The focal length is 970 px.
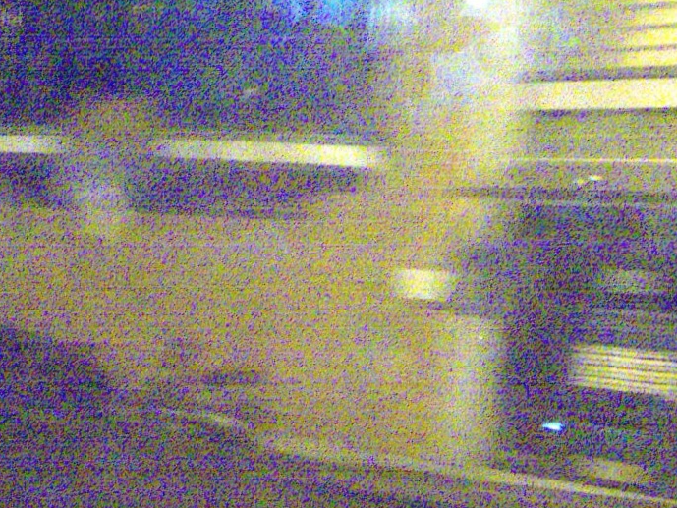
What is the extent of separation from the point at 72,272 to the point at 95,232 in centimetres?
61

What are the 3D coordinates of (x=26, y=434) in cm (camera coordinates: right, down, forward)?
(-323, 180, 964)

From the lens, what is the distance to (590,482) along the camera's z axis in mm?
10268

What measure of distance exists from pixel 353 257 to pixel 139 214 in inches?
112

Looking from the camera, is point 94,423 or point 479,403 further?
point 94,423

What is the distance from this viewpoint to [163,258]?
11868mm

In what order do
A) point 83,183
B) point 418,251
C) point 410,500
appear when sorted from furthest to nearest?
point 83,183 → point 418,251 → point 410,500

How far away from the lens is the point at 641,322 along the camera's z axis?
10.2 metres

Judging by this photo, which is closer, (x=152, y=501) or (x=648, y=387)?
(x=152, y=501)

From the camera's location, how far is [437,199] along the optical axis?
10778mm

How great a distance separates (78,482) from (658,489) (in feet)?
18.4

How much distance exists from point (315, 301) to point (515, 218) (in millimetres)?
2255

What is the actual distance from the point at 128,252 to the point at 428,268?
3780mm

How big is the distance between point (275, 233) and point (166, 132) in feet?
5.54

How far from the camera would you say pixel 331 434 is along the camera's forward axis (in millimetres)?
10853

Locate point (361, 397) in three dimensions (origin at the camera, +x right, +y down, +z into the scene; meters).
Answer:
(0.22, 1.51, 10.80)

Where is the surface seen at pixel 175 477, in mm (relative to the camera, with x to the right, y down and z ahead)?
(-1471, 1957, 8685)

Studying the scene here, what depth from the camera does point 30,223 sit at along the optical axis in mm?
12625

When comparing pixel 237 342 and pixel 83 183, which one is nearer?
pixel 237 342

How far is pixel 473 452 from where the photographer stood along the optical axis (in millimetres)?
10370

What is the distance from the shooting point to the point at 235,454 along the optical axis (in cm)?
1036

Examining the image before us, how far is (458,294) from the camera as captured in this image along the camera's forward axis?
1057 cm

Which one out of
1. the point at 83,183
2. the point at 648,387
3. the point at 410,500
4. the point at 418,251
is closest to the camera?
the point at 410,500
